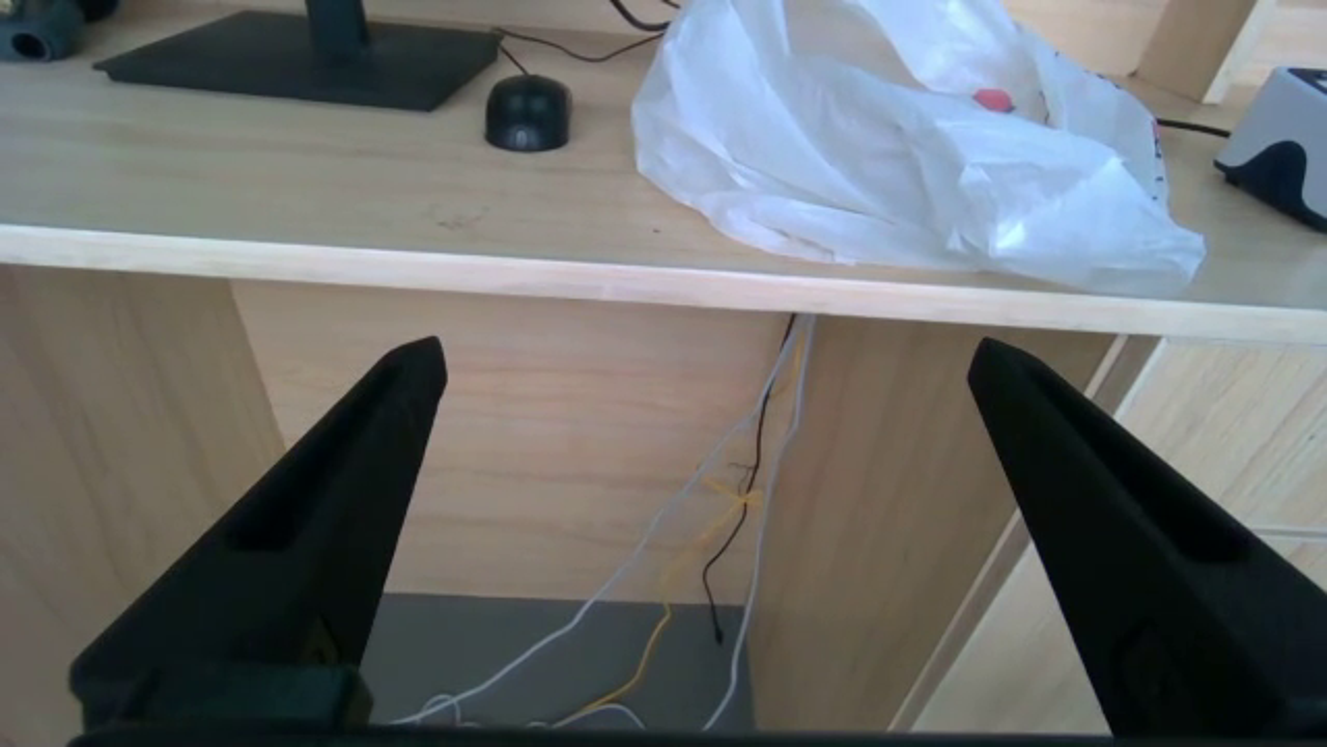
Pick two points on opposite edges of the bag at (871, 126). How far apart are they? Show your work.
Actual span ≈ 27.6 cm
Edges: (635, 100), (1159, 158)
Span in pixels = √((1159 - 635)² + (158 - 100)²) = 527 px
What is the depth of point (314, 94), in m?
0.44
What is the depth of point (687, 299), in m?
0.31
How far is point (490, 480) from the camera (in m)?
1.00
